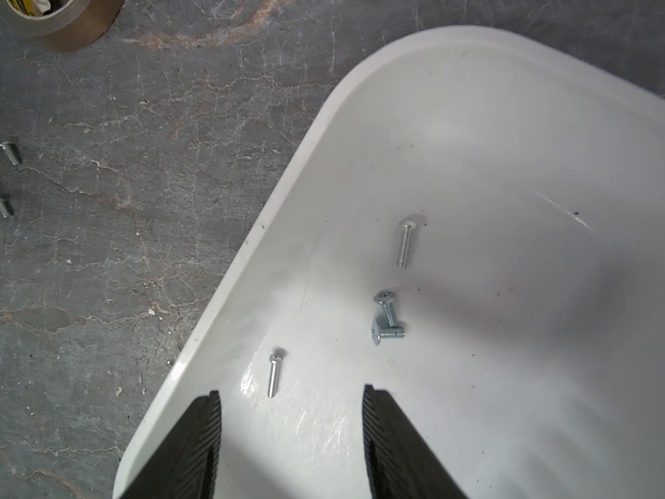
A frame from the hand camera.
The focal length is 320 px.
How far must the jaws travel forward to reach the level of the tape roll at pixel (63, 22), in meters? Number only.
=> 0.179
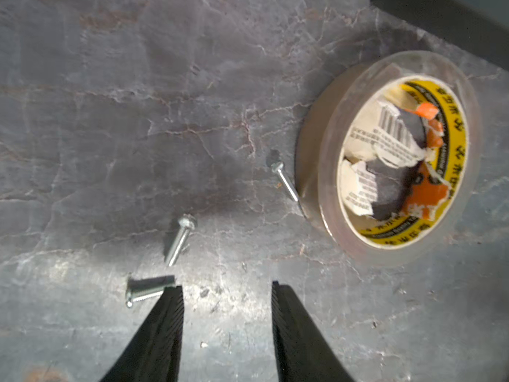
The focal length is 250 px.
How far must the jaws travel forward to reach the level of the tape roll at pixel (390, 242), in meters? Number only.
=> 0.035
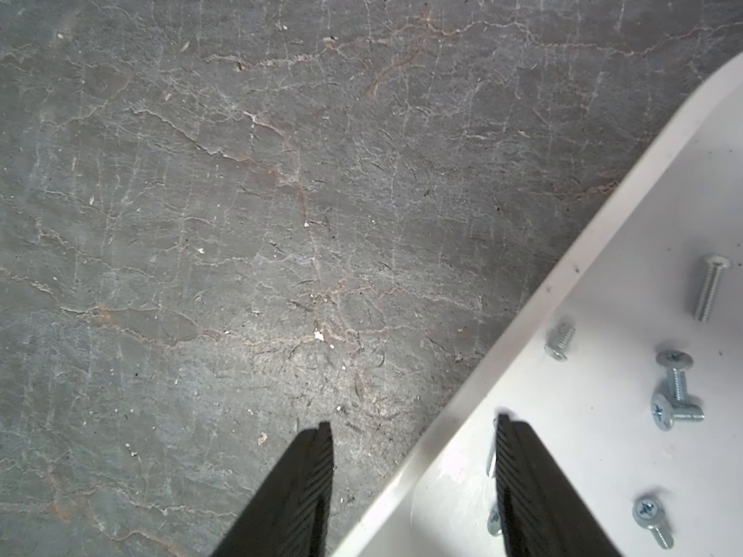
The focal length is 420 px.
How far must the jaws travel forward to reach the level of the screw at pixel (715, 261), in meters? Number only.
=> 0.070
